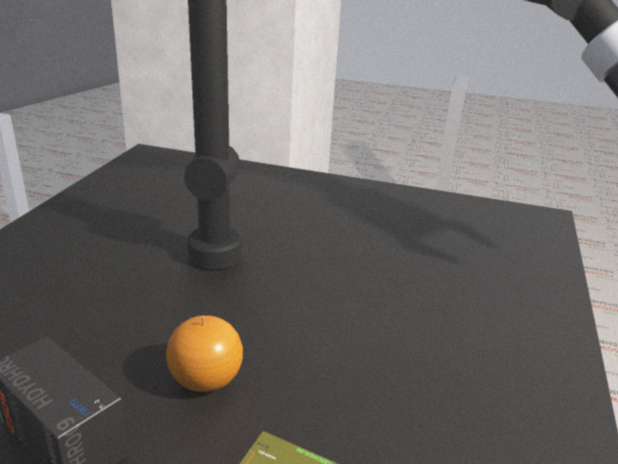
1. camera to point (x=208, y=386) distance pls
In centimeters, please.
58.0
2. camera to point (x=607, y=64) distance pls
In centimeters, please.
67.8
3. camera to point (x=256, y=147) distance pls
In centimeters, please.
160.7
